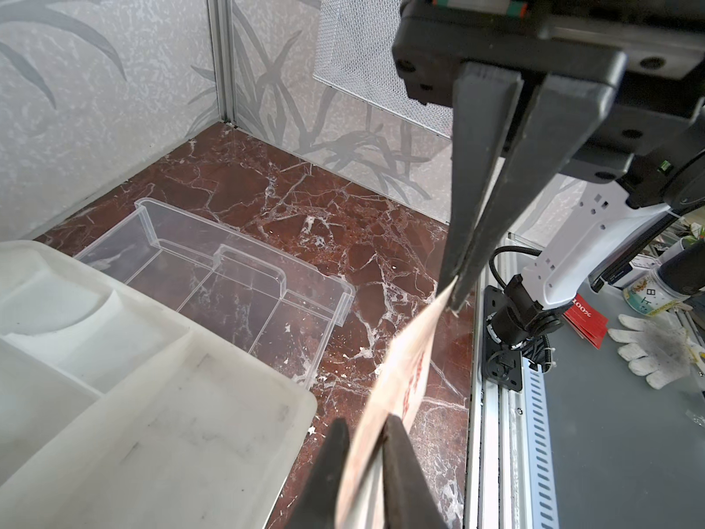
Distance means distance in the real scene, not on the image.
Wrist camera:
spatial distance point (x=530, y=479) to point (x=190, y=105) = 37.2 inches
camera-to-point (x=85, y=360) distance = 8.0 inches
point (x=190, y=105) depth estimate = 27.8 inches
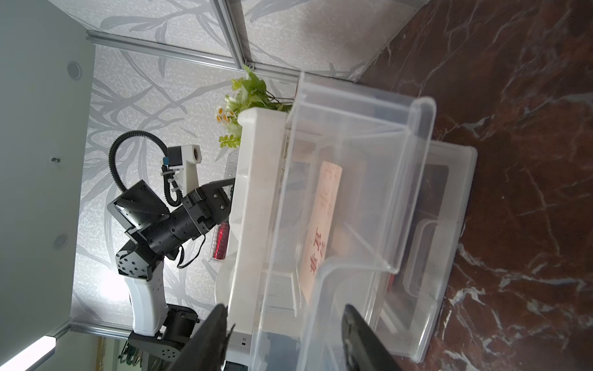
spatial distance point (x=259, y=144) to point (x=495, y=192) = 8.8 inches
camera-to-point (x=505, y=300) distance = 7.6 inches
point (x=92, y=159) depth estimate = 31.3 inches
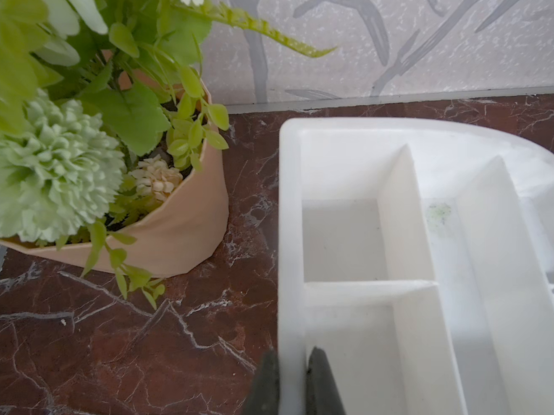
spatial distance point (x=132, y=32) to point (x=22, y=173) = 3.3 inches
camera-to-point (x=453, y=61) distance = 17.7 inches
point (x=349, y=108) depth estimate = 18.6 inches
